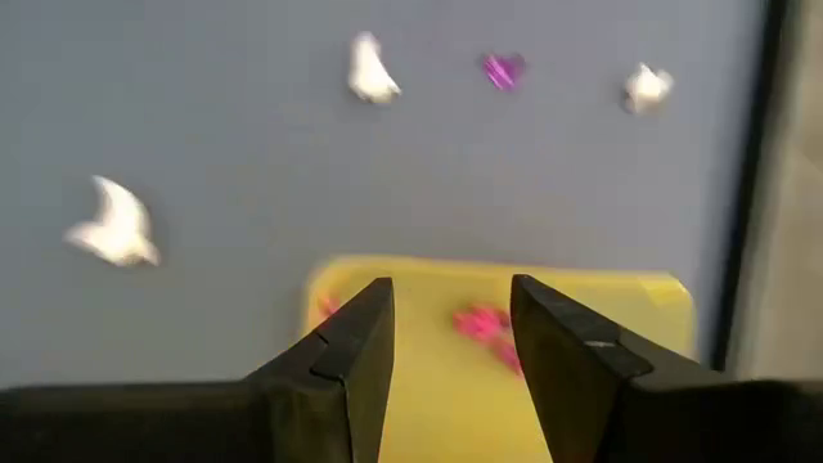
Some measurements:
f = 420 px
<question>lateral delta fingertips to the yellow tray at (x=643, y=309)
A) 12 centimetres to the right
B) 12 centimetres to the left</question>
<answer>A</answer>
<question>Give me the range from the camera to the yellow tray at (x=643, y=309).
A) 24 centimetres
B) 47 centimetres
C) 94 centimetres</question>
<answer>A</answer>
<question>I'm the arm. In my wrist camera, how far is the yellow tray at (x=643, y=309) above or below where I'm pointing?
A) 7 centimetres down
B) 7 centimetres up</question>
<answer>A</answer>
